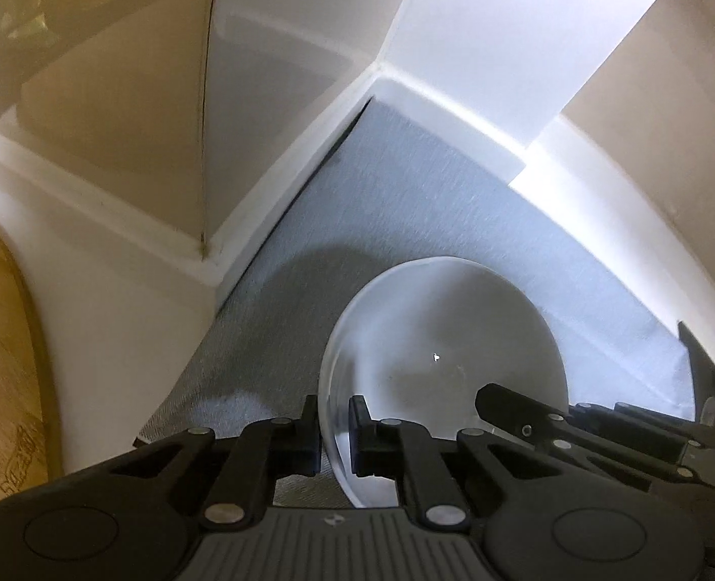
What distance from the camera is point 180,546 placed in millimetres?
45

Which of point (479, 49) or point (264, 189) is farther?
point (479, 49)

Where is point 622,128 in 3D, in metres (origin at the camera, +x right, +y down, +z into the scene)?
(0.303, -0.189, 0.323)

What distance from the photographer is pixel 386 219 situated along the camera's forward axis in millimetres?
243

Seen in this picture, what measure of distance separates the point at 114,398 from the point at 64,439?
0.121ft

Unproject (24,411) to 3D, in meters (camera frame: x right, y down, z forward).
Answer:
(-0.163, 0.056, 0.123)

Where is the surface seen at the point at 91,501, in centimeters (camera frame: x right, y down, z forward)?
(-5.1, 4.0, 5.0)

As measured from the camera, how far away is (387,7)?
0.618ft

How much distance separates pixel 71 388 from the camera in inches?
5.72

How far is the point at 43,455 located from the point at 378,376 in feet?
0.57

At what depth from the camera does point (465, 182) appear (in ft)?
0.94

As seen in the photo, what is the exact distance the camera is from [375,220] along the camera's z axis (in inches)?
9.45

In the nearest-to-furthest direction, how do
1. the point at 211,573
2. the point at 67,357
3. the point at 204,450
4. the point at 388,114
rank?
the point at 211,573, the point at 204,450, the point at 67,357, the point at 388,114

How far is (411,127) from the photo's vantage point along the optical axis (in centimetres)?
28.5

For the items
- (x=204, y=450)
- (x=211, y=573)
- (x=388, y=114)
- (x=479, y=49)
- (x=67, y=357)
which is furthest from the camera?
(x=388, y=114)

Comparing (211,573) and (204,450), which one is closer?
(211,573)

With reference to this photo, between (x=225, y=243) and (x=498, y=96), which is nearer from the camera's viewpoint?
(x=225, y=243)

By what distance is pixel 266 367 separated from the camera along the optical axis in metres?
0.18

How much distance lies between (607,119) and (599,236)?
13.7cm

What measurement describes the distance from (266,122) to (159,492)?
0.451 ft

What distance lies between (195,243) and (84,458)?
0.12 metres

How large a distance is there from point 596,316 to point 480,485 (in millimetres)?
282

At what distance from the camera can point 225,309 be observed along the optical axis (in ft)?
0.62
